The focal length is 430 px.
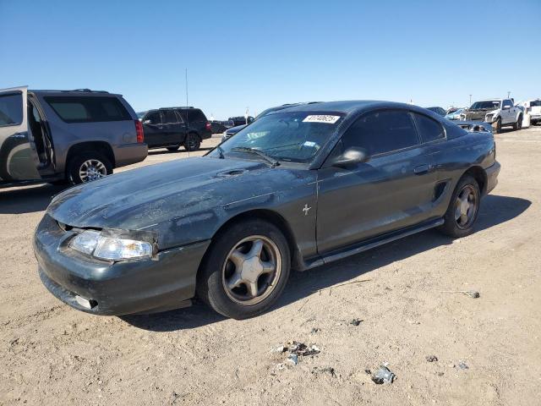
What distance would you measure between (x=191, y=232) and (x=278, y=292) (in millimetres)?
891

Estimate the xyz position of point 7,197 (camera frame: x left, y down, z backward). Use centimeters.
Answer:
(508, -11, -834)

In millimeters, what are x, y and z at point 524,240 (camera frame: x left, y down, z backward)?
(-2785, 412, -4738)

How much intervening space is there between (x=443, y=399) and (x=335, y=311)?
1.06 m

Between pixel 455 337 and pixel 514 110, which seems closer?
pixel 455 337

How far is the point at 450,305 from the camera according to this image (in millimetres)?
3271

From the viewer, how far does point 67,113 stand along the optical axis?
26.2 feet

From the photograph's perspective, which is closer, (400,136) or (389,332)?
(389,332)

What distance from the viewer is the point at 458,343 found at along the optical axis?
2.76m

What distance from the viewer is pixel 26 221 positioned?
618 cm

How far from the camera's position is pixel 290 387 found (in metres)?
2.37

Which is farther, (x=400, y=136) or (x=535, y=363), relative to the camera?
(x=400, y=136)

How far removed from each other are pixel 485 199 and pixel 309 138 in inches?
174

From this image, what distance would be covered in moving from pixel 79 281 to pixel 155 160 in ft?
38.9

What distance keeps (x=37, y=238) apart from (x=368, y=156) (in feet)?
8.65

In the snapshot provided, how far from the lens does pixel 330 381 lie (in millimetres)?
2406

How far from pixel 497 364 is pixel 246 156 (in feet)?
8.15

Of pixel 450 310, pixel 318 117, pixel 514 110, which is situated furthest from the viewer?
pixel 514 110

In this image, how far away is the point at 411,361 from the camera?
258cm

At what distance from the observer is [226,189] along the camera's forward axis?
10.0 ft

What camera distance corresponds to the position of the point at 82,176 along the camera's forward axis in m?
8.02

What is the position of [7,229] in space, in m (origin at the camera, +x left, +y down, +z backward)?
(3.48, 0.35, -5.72)

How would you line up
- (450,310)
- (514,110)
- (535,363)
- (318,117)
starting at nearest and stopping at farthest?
(535,363) < (450,310) < (318,117) < (514,110)
